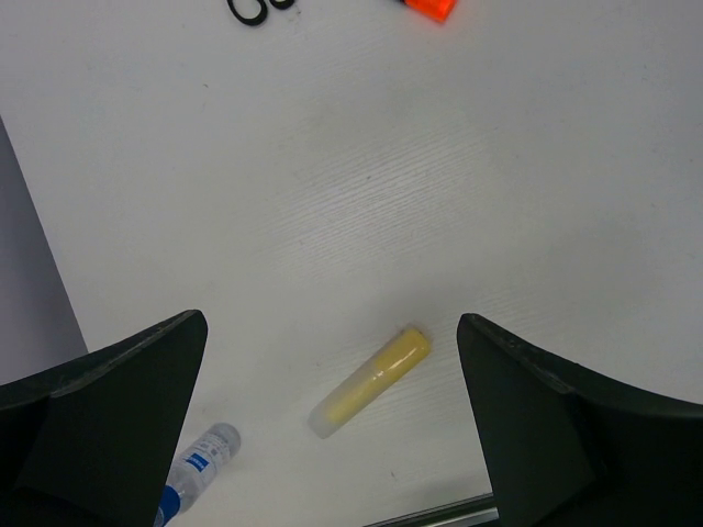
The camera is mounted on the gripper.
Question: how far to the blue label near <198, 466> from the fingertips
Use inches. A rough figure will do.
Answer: approx. 9 inches

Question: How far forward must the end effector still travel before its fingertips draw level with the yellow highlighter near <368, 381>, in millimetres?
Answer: approx. 64 millimetres

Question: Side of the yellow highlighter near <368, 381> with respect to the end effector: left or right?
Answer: right

